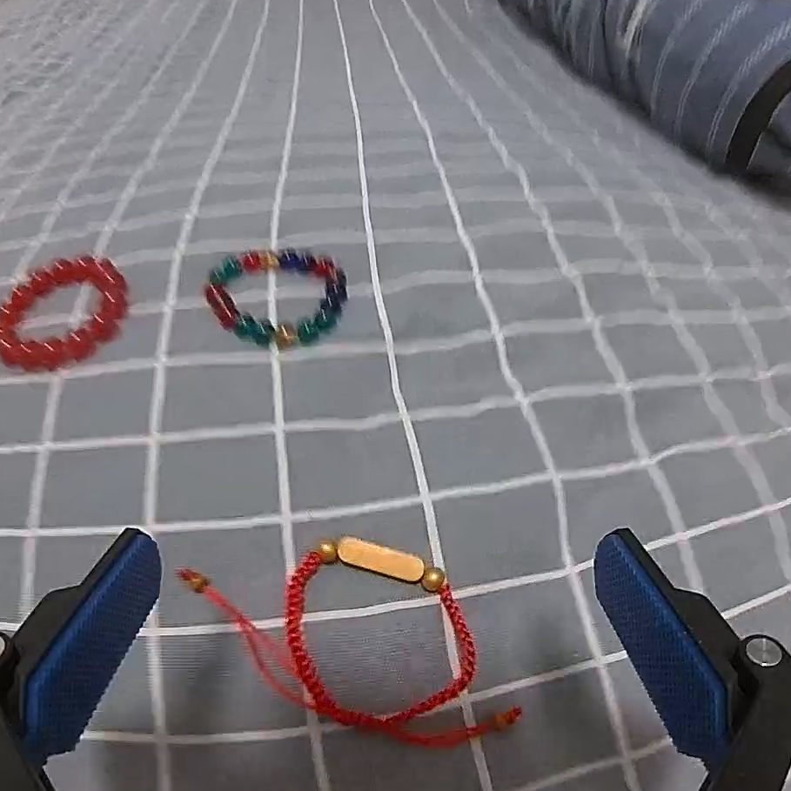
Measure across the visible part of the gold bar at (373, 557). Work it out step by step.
Physical span ≈ 2.9 cm
Edges: (338, 547), (424, 573)
Span in pixels = √((424 − 338)² + (573 − 547)²) = 90 px
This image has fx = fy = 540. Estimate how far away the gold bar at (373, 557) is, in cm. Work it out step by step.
Distance = focal length × physical span ÷ span in pixels = 540 × 2.9 ÷ 90 = 17.4 cm
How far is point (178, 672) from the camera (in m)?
0.144
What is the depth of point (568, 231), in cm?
28.1
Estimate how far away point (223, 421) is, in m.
0.202
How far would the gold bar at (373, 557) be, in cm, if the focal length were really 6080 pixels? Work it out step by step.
Distance = focal length × physical span ÷ span in pixels = 6080 × 2.9 ÷ 90 = 195.9 cm
